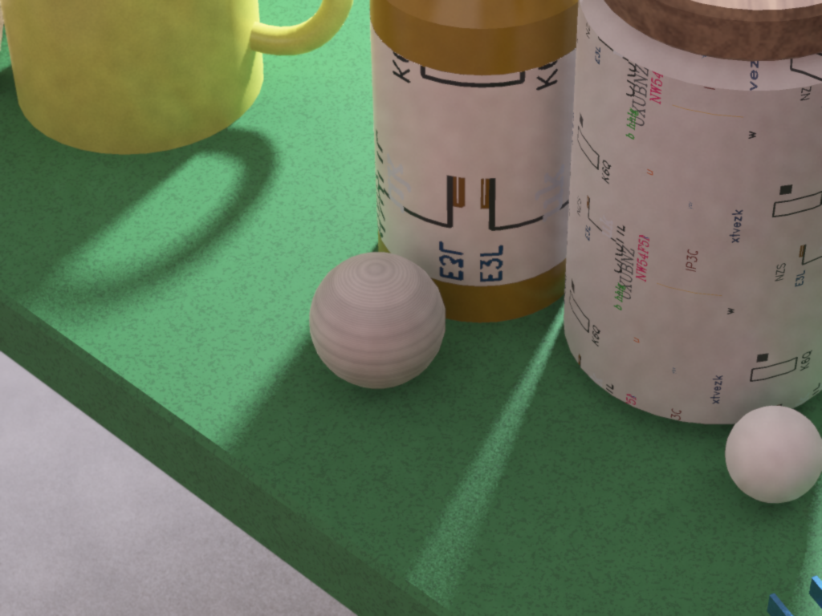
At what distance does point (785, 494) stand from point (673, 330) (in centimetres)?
5.4

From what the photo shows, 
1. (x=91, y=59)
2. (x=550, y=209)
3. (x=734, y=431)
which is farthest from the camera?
(x=91, y=59)

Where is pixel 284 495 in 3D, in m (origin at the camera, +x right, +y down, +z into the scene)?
(-0.035, 0.052, 0.557)

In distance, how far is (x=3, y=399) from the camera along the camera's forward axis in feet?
6.165

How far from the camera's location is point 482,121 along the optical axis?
0.557m

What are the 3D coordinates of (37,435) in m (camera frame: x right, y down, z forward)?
(-0.346, 0.118, 1.843)

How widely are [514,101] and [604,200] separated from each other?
42 mm

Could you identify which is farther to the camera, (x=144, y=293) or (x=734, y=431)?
(x=144, y=293)

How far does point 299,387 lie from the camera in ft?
1.930

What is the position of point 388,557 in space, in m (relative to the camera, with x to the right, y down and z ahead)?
(-0.006, 0.068, 0.539)

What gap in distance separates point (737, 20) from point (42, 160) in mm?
281

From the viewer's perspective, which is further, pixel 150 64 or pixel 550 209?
pixel 150 64

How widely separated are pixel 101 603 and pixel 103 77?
1.100m

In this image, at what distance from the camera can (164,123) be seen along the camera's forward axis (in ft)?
2.193

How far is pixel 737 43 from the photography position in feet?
1.588

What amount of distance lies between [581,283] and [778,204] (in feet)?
0.237

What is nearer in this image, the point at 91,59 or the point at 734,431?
the point at 734,431

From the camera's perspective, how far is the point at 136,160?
672mm

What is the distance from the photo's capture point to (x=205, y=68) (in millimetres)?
663

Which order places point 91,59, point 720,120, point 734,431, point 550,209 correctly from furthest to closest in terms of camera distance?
point 91,59
point 550,209
point 734,431
point 720,120

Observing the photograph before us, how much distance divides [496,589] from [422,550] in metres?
0.024

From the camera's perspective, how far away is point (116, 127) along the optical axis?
0.667 metres

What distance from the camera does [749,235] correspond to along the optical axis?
51.9cm
